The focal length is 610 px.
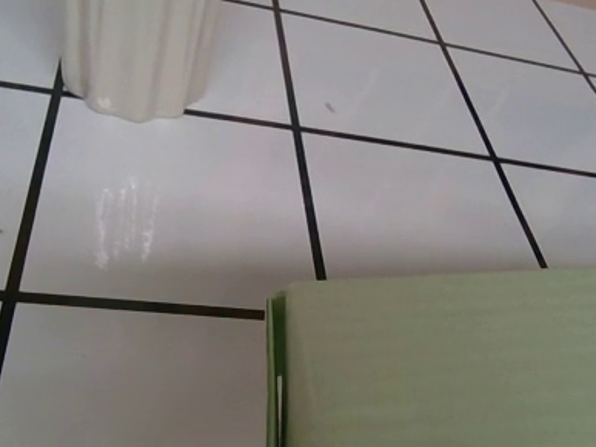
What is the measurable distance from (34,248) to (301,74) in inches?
6.30

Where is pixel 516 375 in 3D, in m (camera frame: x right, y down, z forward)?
(0.024, 0.017, 0.066)

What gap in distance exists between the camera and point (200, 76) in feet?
0.834

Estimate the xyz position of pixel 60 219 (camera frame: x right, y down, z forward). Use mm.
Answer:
(-79, -1, 200)

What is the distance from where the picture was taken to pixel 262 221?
22.6cm

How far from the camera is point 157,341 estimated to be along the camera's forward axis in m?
0.180

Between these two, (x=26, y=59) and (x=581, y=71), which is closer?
(x=26, y=59)

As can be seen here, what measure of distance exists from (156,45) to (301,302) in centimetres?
16.8

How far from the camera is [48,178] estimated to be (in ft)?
0.694

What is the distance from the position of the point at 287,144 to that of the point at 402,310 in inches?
7.50

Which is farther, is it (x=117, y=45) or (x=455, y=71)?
(x=455, y=71)

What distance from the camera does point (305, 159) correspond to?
0.258m

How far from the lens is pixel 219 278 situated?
0.202 meters

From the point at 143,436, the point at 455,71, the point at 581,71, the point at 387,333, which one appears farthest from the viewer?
the point at 581,71

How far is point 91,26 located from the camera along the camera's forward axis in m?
0.215

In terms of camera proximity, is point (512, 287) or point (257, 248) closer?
point (512, 287)

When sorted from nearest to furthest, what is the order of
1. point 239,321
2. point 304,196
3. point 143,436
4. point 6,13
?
1. point 143,436
2. point 239,321
3. point 304,196
4. point 6,13

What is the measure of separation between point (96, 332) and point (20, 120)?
9.7cm

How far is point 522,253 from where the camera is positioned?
0.838ft

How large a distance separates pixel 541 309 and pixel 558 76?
1.124 feet

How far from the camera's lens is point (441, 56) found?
354 mm

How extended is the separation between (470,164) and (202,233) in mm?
140

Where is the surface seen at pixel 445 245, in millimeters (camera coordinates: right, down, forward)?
(59, 9, 245)
